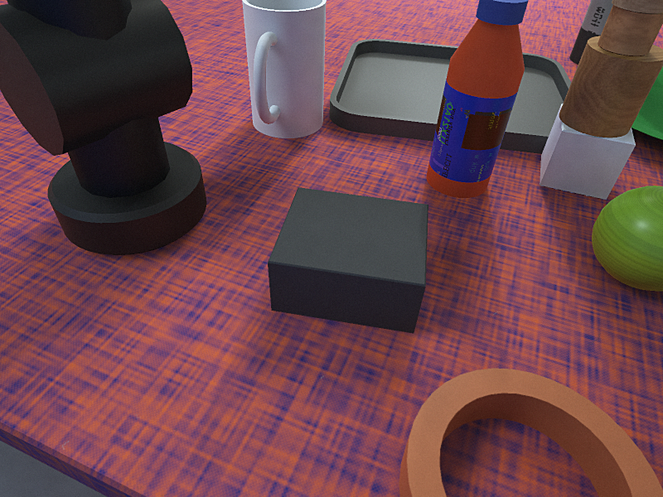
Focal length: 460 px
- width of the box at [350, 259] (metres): 0.08
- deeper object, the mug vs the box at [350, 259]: mug
